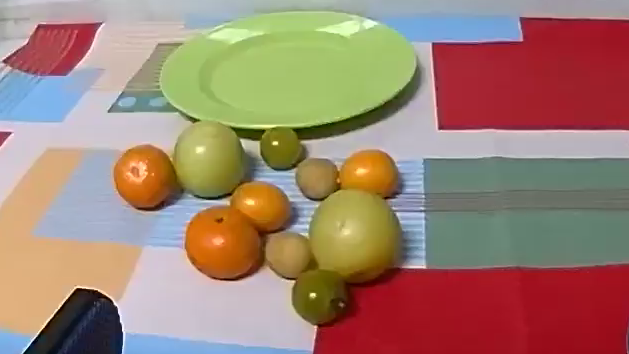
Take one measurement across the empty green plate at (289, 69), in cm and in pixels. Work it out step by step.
Real span ≈ 21.9 cm
Opposite edges: (161, 78), (418, 64)
Span in the image = √((418 - 161)² + (78 - 64)²) = 257 px
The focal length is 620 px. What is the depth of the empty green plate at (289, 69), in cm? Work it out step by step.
Depth = focal length × real span / span in the image = 620 × 21.9 / 257 = 52.8 cm
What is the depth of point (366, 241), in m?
0.310
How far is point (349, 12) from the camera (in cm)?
62.4
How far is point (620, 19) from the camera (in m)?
0.605
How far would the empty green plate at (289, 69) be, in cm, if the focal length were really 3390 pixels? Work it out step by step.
Depth = focal length × real span / span in the image = 3390 × 21.9 / 257 = 288.9 cm
